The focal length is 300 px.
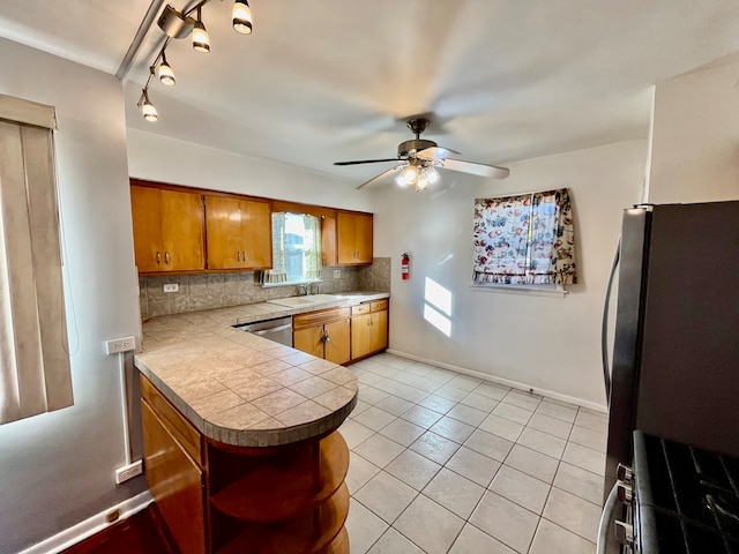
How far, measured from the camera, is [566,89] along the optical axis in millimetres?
1760

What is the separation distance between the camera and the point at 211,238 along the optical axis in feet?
9.28

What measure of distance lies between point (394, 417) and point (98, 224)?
2.61 metres

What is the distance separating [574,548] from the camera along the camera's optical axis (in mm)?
1535

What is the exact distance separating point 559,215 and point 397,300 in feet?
7.39

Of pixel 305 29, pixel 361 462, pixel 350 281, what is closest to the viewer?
pixel 305 29

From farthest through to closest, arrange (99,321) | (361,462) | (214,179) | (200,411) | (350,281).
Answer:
(350,281) > (214,179) > (361,462) > (99,321) > (200,411)

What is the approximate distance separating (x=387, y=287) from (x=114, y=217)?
10.9ft

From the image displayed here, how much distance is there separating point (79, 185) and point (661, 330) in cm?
283

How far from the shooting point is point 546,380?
3129 millimetres

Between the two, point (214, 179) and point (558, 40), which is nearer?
point (558, 40)

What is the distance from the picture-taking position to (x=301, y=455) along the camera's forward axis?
1.34 metres

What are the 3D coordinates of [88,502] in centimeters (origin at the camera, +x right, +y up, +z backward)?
(-156, -125, -165)

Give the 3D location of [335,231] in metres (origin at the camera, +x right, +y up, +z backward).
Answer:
(-0.46, 0.62, -4.03)

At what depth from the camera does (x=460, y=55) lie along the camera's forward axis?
57.2 inches

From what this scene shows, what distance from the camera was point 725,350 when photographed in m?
1.11

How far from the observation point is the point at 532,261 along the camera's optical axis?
3074 mm

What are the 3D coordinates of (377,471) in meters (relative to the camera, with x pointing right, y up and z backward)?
(0.05, -1.38, -2.11)

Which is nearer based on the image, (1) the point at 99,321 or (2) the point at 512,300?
(1) the point at 99,321

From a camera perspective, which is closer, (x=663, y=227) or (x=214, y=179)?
(x=663, y=227)

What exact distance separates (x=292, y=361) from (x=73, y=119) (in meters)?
1.68

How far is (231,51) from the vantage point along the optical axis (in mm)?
1430

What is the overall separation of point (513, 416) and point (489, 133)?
2542mm
